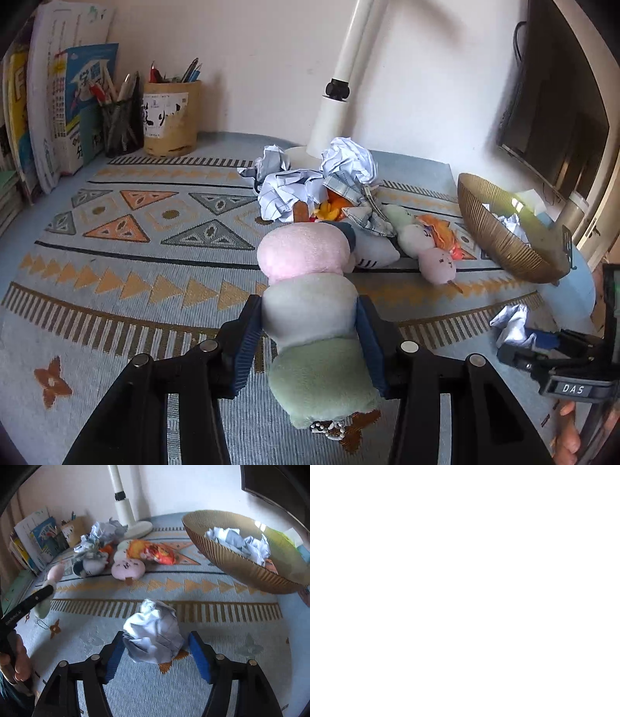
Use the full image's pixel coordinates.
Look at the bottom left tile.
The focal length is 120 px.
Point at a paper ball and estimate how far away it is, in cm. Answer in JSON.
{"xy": [153, 632], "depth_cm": 9.9}
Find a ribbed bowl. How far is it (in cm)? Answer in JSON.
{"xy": [232, 562], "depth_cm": 10.5}
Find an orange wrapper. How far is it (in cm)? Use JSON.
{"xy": [153, 552], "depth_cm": 18.9}
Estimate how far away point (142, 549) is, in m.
0.182
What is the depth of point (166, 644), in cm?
10.2
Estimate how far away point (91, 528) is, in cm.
40.4
